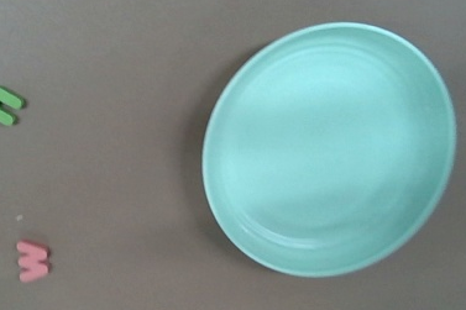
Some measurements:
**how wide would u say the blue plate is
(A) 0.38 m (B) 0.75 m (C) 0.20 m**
C

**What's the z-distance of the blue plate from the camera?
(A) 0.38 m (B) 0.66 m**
A

